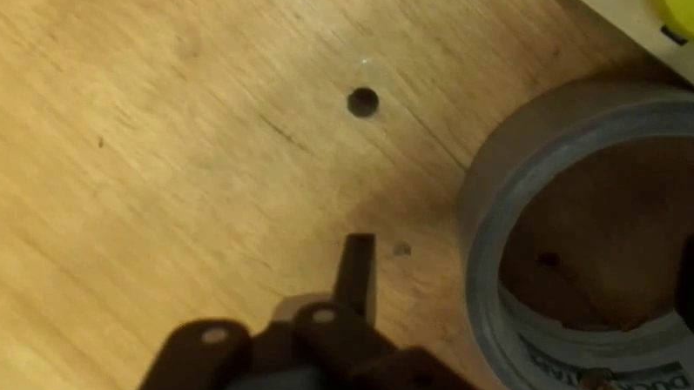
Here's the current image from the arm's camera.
The distance between the lens and point (x=692, y=240) is 15.0cm.
Looking through the camera, point (x=349, y=281) is about 13.4cm away.
Point (x=656, y=302) lies at roughly 20.0cm from the camera.
